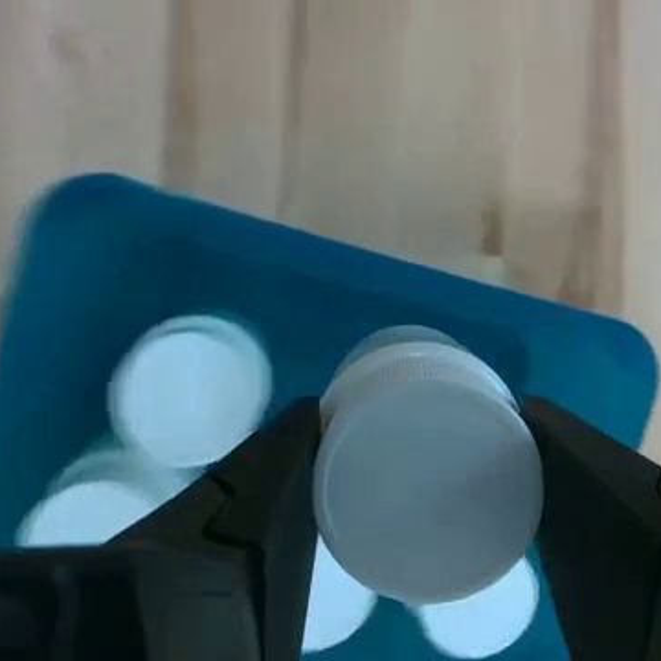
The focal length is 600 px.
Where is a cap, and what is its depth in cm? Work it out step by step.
Location: (191, 379)
Endpoints: (155, 460), (225, 320)
Size in pixels = sqrt((225 - 155)^2 + (460 - 320)^2) = 157 px
Real size: about 3.9 cm
Depth = focal length * real size / size in pixels = 600 * 3.9 / 157 = 14.9 cm
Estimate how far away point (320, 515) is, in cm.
8.7
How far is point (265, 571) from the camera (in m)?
0.06
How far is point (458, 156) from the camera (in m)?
0.24
